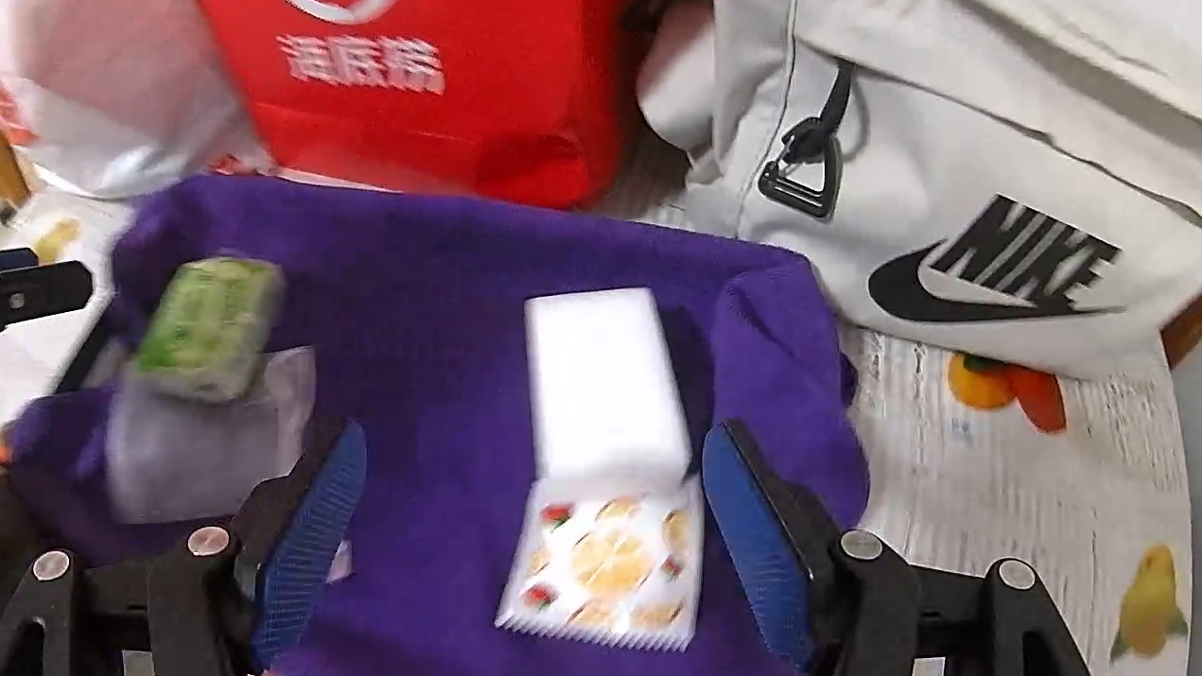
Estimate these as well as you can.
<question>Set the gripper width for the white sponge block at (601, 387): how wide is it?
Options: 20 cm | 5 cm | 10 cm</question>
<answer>5 cm</answer>
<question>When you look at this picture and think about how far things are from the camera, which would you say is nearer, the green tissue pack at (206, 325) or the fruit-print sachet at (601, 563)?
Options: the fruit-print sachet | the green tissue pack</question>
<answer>the fruit-print sachet</answer>
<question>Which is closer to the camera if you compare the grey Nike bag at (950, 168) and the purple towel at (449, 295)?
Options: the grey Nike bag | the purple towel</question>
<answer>the grey Nike bag</answer>
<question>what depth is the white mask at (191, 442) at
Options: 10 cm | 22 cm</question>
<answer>22 cm</answer>
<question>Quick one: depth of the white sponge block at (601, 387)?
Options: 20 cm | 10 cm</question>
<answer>20 cm</answer>
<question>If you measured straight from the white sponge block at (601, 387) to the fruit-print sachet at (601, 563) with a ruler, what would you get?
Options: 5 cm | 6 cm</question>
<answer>6 cm</answer>
